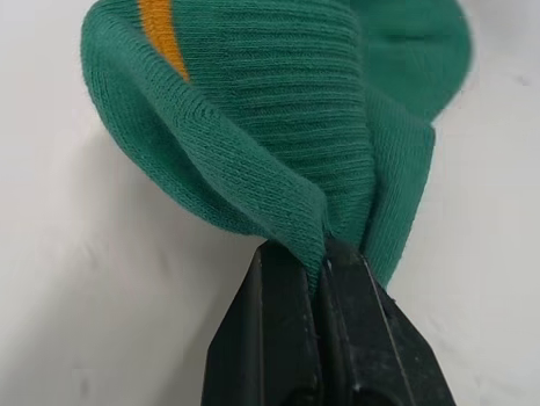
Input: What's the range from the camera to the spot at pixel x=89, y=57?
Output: 9.1 centimetres
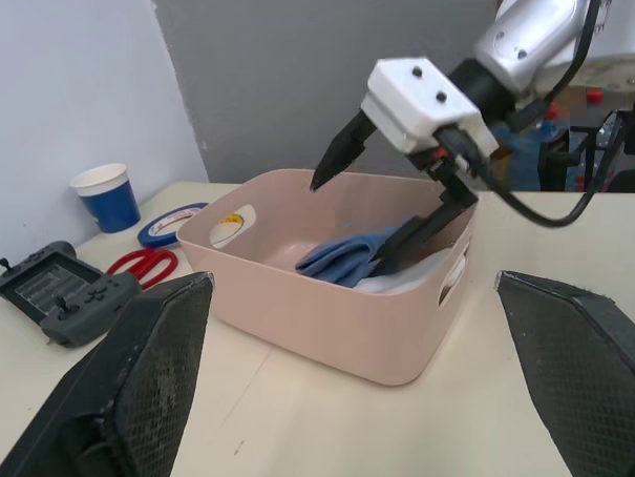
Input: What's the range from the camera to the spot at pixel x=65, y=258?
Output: 53.5 centimetres
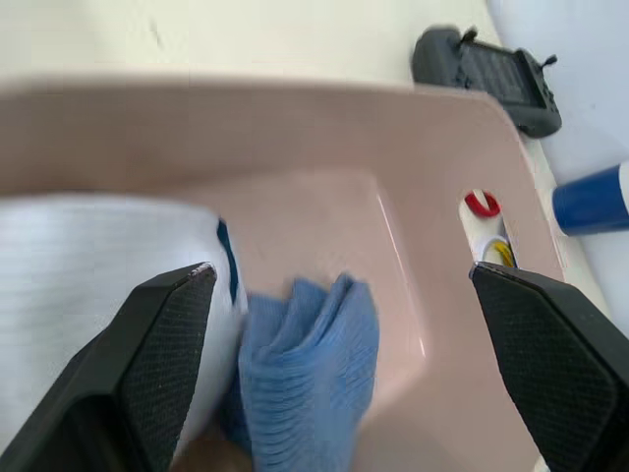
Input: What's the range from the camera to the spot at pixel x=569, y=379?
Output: 6.6 centimetres
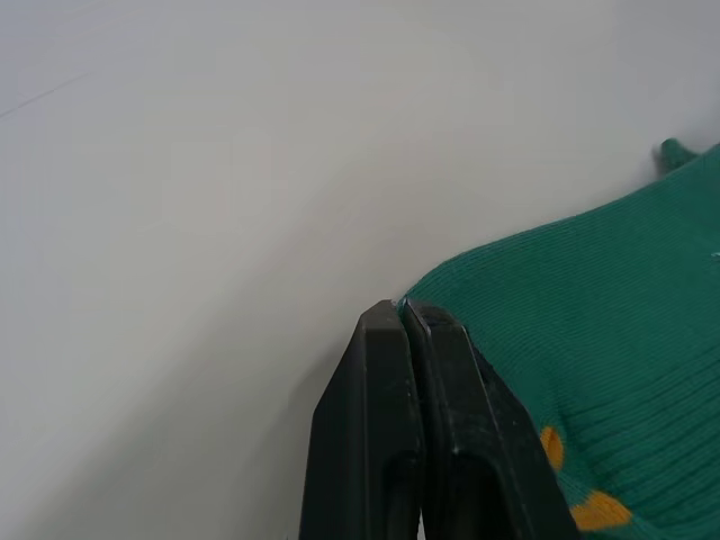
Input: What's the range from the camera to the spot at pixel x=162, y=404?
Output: 10.0 centimetres
